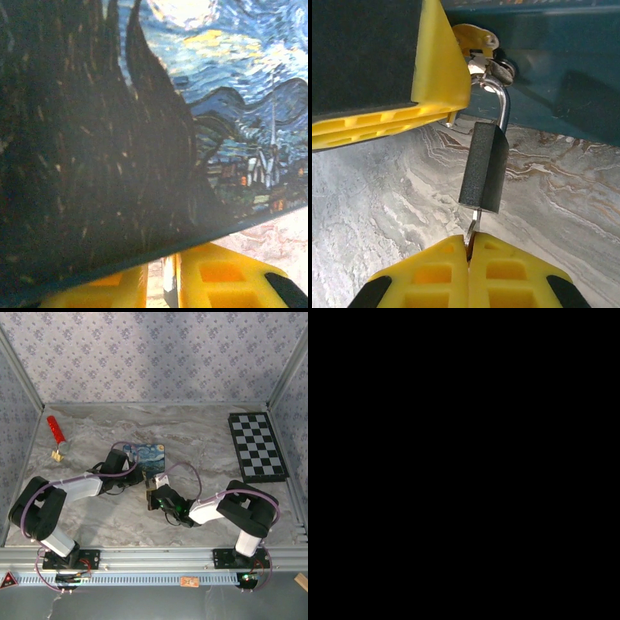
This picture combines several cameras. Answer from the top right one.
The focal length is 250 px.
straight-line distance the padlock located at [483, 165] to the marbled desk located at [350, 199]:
126 mm.
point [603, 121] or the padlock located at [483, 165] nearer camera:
The padlock located at [483, 165].
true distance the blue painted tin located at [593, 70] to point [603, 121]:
29 mm.
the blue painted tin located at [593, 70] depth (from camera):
84 mm.
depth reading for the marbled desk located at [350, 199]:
168 mm.
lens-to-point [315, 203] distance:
179 mm.
